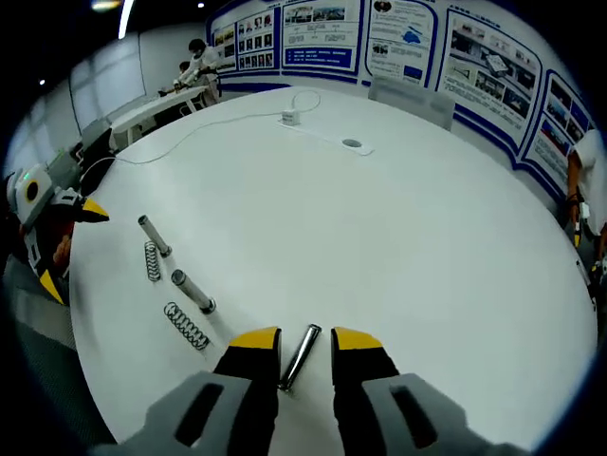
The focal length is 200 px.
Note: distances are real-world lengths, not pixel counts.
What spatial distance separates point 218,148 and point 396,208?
0.353 m

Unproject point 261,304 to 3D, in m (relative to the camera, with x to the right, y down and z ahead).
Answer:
(-0.040, 0.061, 0.165)

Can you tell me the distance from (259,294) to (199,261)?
7.7 cm

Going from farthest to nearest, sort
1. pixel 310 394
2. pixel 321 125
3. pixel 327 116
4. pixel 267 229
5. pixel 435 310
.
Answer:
pixel 327 116 → pixel 321 125 → pixel 267 229 → pixel 435 310 → pixel 310 394

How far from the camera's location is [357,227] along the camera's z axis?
227 mm

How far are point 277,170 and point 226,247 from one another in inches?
6.09

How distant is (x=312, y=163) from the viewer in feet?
1.031

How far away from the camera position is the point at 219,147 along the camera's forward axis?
36.0cm

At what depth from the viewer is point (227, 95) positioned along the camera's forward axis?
3208mm

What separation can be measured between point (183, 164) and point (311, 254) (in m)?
0.316

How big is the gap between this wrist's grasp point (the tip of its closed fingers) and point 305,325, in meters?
0.033

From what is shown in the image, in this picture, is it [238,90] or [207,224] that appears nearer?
[207,224]

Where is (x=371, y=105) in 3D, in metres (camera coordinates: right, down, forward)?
(0.262, -0.527, 0.664)

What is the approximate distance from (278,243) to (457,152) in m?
0.606

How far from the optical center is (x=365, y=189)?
27.5 cm

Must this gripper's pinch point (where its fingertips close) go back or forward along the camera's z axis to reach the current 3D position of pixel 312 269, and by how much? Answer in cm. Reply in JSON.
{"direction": "forward", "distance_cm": 6.4}

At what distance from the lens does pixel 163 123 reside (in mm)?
1926

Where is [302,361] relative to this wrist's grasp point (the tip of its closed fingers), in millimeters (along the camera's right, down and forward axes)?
(-8, 33, 4)

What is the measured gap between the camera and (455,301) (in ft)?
0.538

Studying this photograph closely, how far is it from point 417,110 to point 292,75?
2246 millimetres

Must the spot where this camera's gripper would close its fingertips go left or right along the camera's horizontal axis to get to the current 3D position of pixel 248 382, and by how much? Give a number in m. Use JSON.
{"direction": "left", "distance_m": 0.025}

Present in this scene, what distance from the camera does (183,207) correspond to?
242 mm

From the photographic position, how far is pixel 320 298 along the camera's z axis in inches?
6.72

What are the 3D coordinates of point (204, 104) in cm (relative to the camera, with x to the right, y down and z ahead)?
(-125.6, -160.2, 182.1)

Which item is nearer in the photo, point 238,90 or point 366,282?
point 366,282

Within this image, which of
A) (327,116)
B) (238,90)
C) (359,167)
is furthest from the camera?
(238,90)

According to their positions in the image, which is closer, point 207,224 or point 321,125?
point 207,224
